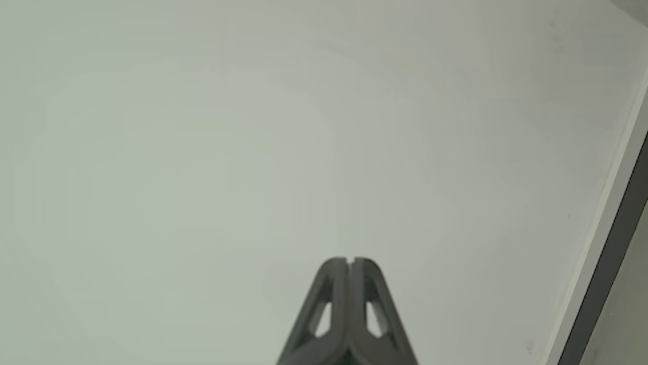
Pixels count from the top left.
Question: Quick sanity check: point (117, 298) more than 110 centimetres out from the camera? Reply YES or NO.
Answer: NO

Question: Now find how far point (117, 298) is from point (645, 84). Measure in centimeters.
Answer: 80.2 centimetres

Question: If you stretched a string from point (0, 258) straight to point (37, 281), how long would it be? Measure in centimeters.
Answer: 5.8 centimetres

